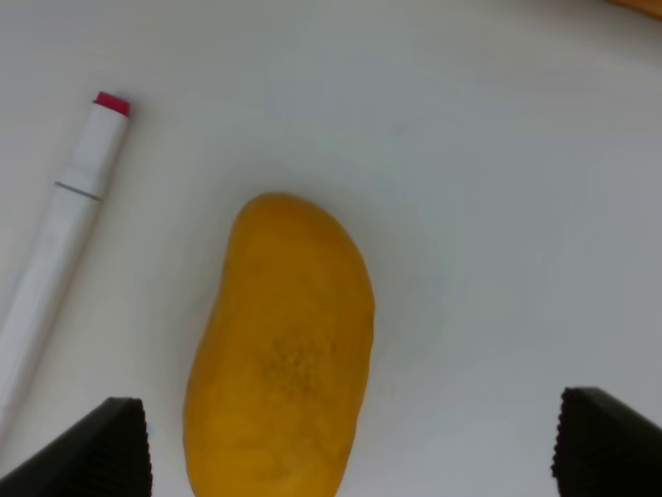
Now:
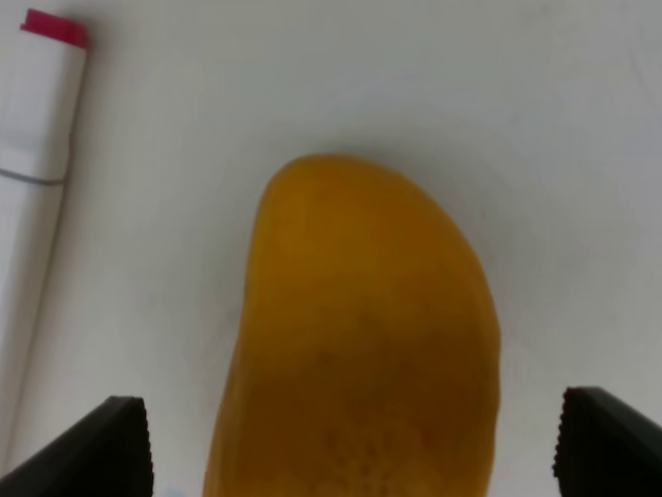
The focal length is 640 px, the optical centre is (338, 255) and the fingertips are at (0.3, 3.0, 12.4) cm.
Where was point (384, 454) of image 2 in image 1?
[308, 354]
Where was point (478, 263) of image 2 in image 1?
[363, 260]
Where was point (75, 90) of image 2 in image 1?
[120, 143]
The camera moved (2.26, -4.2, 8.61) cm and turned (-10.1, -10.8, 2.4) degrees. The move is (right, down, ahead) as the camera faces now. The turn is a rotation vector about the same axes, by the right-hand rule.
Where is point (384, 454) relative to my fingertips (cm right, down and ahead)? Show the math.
Match in image 1: (308, 354)
Lens distortion: small
Corrected for the turn = (308, 354) rotated by (10.1, 10.8, -2.4) degrees = (431, 239)
Parallax in y = 239 − 454 = -215 px
Pixels from centre = 239 − 255 = -16 px
Depth = (focal length × move down − pixels from centre × move ahead) / parallax = (640 × (-4.2) − (-16) × 8.61) / (-215) = (-2688 − (-137.76)) / (-215) = -2550.24 / (-215) = 11.9 cm
Right of the camera = (x − centre x) × depth / focal length = (384 − 338) × 11.9 / 640 = 0.9 cm
Down from the camera = (y − centre y) × depth / focal length = (454 − 255) × 11.9 / 640 = 3.7 cm
Offset = (right, down, depth) − fingertips = (0.9, 3.7, 11.9) − (0.3, 3.0, 12.4) = (0.6, 0.7, -0.5) cm
Would closing now pinch that exact spot? yes
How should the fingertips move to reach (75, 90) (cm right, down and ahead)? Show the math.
Match in image 1: (120, 143)
Lens distortion: small
Corrected for the turn = (120, 143) rotated by (10.1, 10.8, -2.4) degrees = (235, 37)
Parallax in x = 235 − 75 = 160 px
Pixels from centre = 235 − 338 = -103 px
Depth = (focal length × move right − pixels from centre × move ahead) / parallax = (640 × 2.26 − (-103) × 8.61) / 160 = (1446.4 − (-886.83)) / 160 = 2333.23 / 160 = 14.6 cm
Right of the camera = (x − centre x) × depth / focal length = (75 − 338) × 14.6 / 640 = -6.0 cm
Down from the camera = (y − centre y) × depth / focal length = (90 − 255) × 14.6 / 640 = -3.8 cm
Offset = (right, down, depth) − fingertips = (-6.0, -3.8, 14.6) − (0.3, 3.0, 12.4) = (-6.3, -6.8, 2.2) cm
Would closing now pinch that exact spot? no
